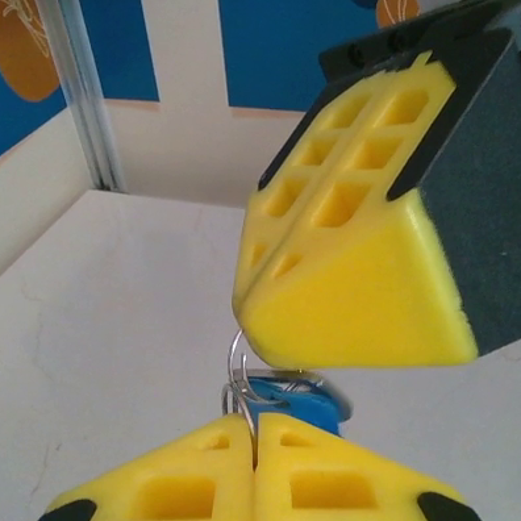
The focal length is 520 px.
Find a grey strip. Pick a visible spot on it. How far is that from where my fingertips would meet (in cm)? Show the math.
Where the fingertips would meet: pixel (258, 441), depth ≈ 9.4 cm
Grey strip: pixel (95, 145), depth ≈ 83.8 cm
Ahead = object depth - fingertip depth = 83.8 - 9.4 = 74.4 cm
Right of the fingertips ≈ -25.1 cm
Down from the fingertips ≈ -20.3 cm
Straight-line distance = √(ahead² + right² + down²) = √(74.4² + (-25.1)² + (-20.3)²) = 81.1 cm
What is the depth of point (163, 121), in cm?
79.3
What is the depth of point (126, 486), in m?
0.067
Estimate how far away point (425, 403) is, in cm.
48.0
